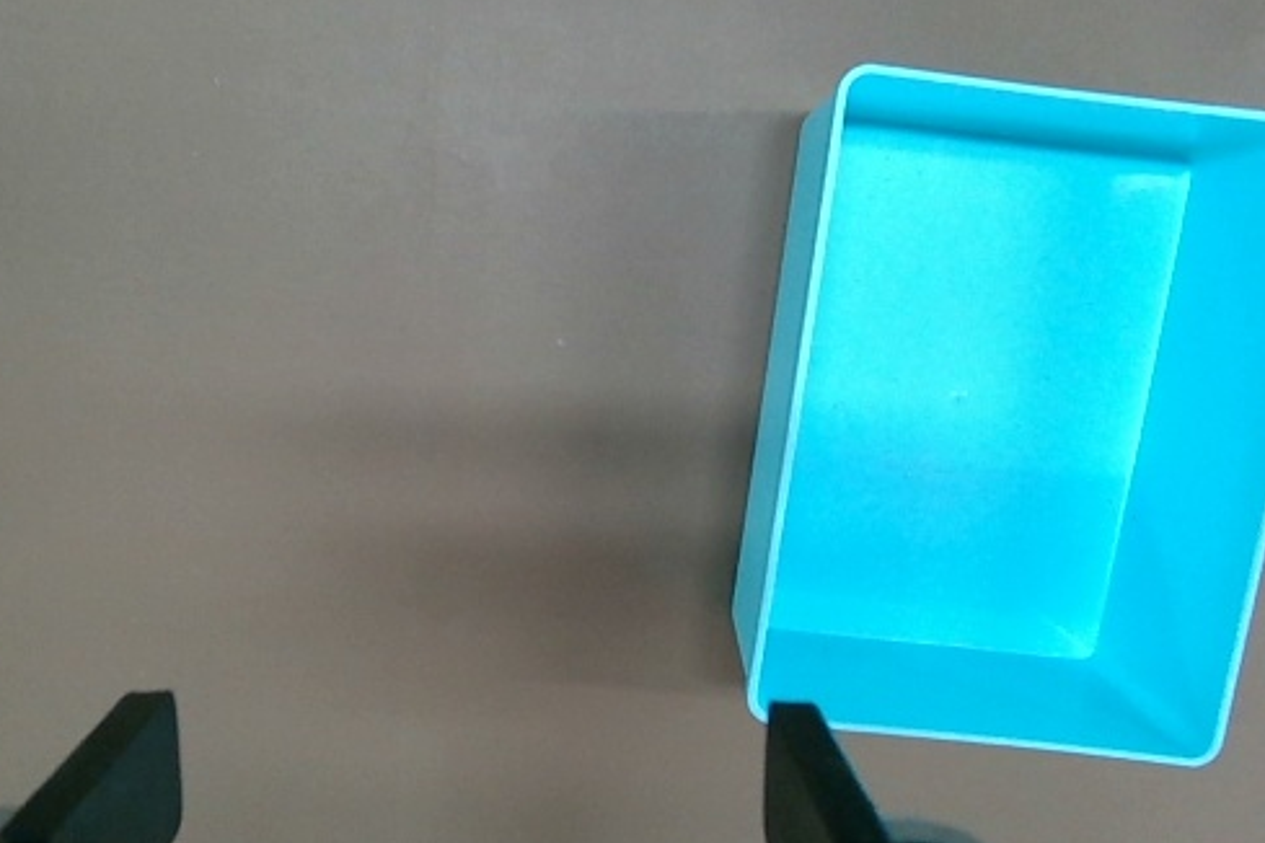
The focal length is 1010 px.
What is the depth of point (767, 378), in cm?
55.1
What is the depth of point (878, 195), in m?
0.547
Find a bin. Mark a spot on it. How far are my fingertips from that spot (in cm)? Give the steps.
Where the fingertips would meet: at (481, 725), depth ~ 16.4 cm
Bin: at (981, 412), depth ~ 56.4 cm
Ahead = object depth - fingertip depth = 56.4 - 16.4 = 40.0 cm
Right of the fingertips ~ 25.6 cm
Down from the fingertips ~ -3.1 cm
Total distance = sqrt(ahead**2 + right**2 + down**2) = sqrt(40.0**2 + 25.6**2 + (-3.1)**2) = 47.6 cm
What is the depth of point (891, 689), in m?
0.527
